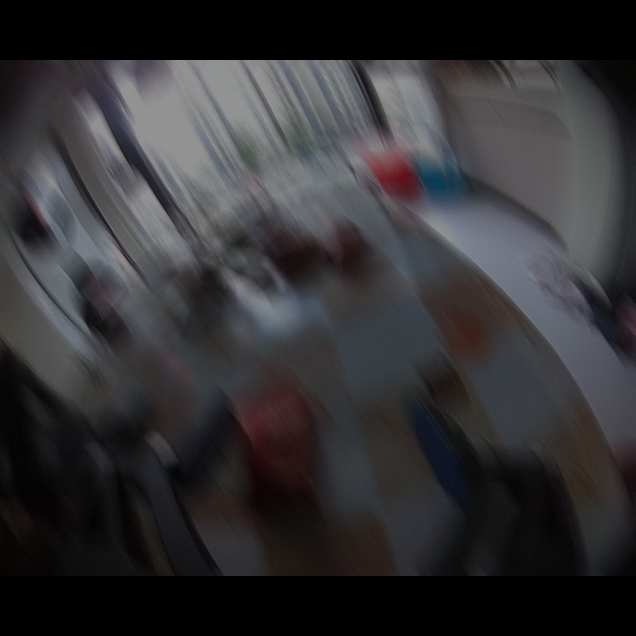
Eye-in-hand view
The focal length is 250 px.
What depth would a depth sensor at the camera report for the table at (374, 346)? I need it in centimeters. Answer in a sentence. The camera sees the table at (374, 346) at a depth of 14.4 centimeters.
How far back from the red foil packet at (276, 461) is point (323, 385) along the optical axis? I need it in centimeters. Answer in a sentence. Taking the red foil packet at (276, 461) as the reference, point (323, 385) is farther away by 3.7 centimeters.
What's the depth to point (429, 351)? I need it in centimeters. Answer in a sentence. The camera sees point (429, 351) at a depth of 12.7 centimeters.
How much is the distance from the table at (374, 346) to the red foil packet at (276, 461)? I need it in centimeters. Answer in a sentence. A straight line from the table at (374, 346) to the red foil packet at (276, 461) would be 8.5 centimeters long.
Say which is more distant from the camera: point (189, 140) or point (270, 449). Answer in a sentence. When point (189, 140) and point (270, 449) are compared by camera distance, the farther is point (189, 140).
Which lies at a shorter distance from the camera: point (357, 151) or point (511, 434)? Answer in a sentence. Measured from the camera, the closer of point (357, 151) and point (511, 434) is point (511, 434).
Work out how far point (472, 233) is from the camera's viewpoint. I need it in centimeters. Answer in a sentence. The estimated depth of point (472, 233) from the camera is 96.6 centimeters.
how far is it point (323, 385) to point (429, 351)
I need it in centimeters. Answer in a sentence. The real-world distance between point (323, 385) and point (429, 351) is approximately 6.4 centimeters.
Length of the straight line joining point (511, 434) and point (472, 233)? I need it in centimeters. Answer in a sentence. Measured in 3D, the distance from point (511, 434) to point (472, 233) is 122.1 centimeters.
